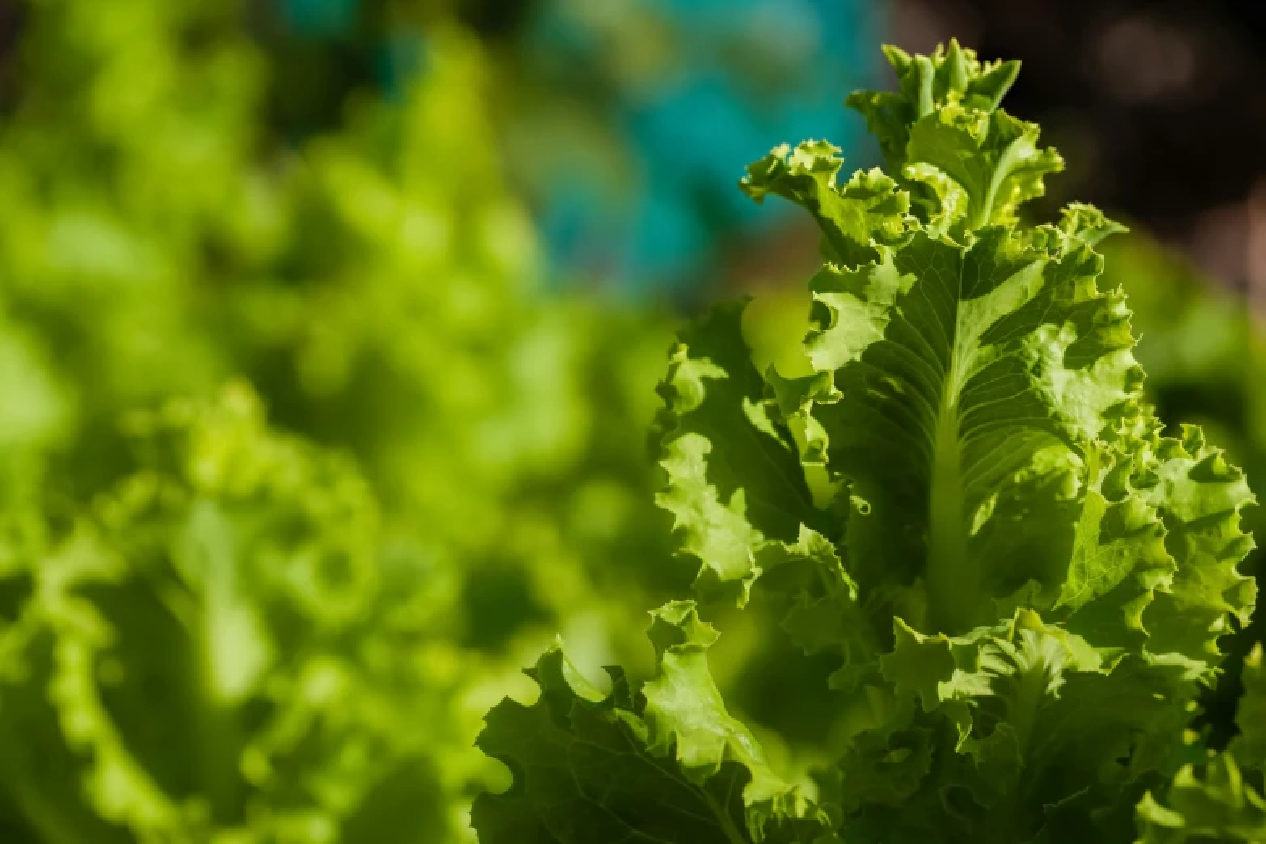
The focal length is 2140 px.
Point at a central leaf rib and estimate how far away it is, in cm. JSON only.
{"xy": [949, 502], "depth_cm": 55.0}
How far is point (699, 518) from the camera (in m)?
0.542
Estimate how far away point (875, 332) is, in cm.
51.7
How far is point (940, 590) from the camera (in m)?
0.546
